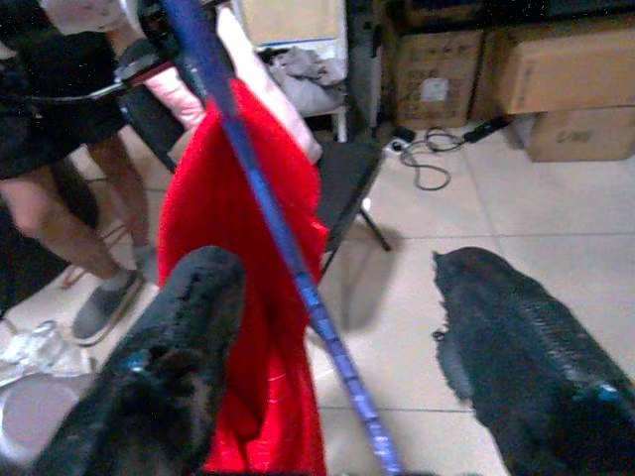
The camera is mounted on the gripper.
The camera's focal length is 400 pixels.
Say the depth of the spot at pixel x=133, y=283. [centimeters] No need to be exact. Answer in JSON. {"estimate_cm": 125}
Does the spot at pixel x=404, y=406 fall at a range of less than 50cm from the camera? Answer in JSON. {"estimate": false}
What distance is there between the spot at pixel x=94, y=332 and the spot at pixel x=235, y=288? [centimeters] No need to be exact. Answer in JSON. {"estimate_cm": 125}
